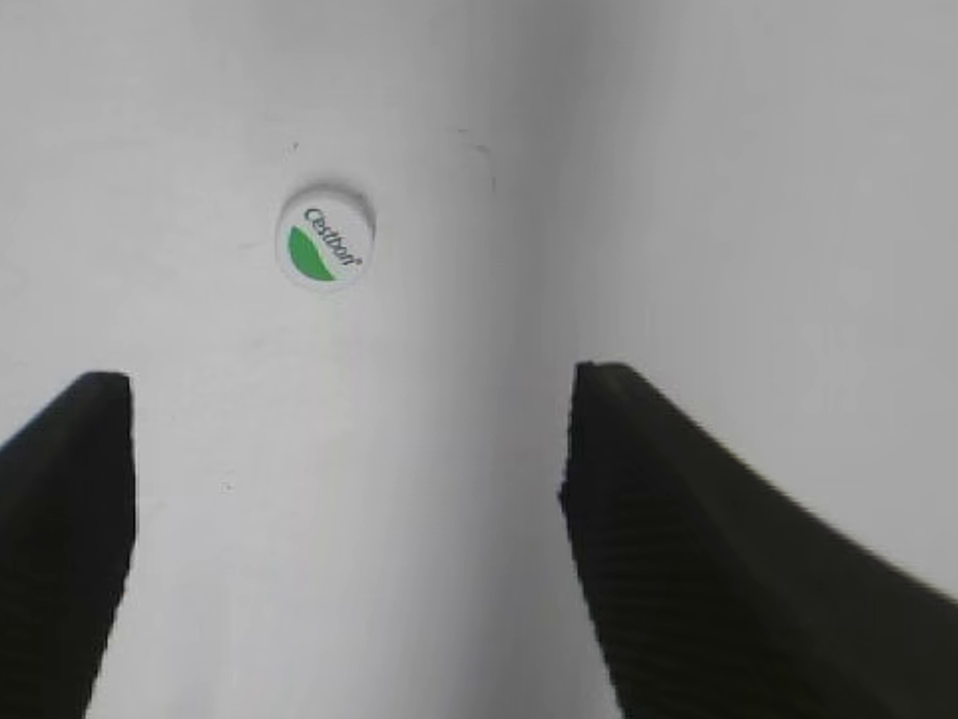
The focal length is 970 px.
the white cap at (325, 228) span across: 2.9 centimeters
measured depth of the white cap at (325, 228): 29.3 centimeters
